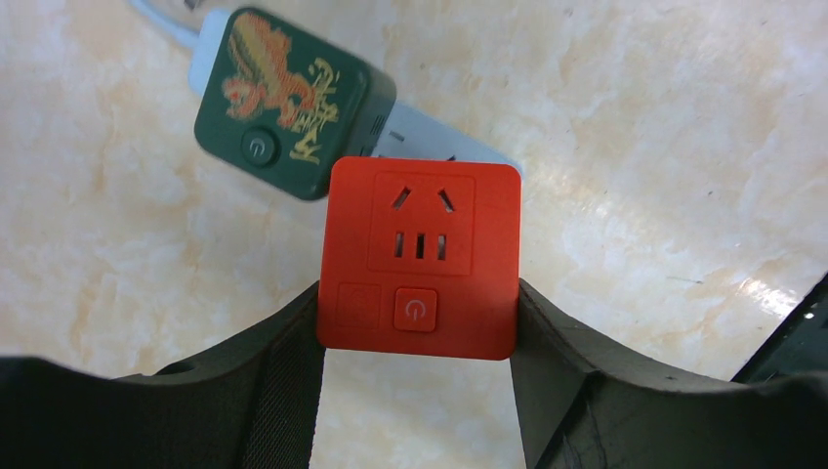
### Please say whether the red cube socket is narrow enough for gripper fingers that open to 9 centimeters. Reply YES or NO.
YES.

### What displacement of the red cube socket @ (421,256), in camera-frame left/right, up/down and forward/back, would make it coincide with the plug @ (297,103)? A rough figure will do.
Left: 4 centimeters; up: 5 centimeters; forward: 2 centimeters.

